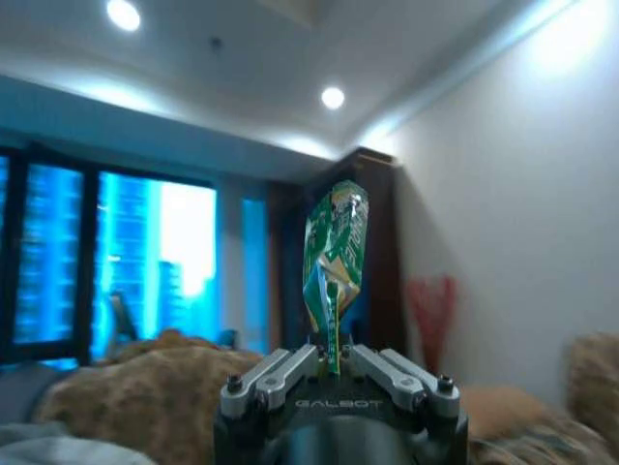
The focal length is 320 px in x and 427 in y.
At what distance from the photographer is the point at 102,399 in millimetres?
1250

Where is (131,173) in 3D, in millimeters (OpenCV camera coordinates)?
(-1712, -444, 2946)

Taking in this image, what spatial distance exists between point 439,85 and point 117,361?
8.165 ft

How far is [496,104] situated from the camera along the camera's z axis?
2.067 m

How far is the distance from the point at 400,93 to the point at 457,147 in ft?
2.299

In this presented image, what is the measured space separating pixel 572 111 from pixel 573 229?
48.7 cm

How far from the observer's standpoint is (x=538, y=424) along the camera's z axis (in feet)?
4.591

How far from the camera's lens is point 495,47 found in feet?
6.805

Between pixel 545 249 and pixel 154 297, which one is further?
pixel 154 297

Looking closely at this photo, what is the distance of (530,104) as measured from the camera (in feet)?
6.221

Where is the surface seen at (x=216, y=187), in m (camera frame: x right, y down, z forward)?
(-1.062, -0.407, 3.454)

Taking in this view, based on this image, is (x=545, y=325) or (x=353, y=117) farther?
(x=353, y=117)

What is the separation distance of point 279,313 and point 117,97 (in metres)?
2.211

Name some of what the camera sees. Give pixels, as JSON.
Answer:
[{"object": "bottle", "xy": [336, 254]}]

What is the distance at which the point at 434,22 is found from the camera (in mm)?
2172

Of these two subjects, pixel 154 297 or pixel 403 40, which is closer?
pixel 403 40

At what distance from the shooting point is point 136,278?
2.914 metres

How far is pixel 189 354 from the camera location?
1.497m
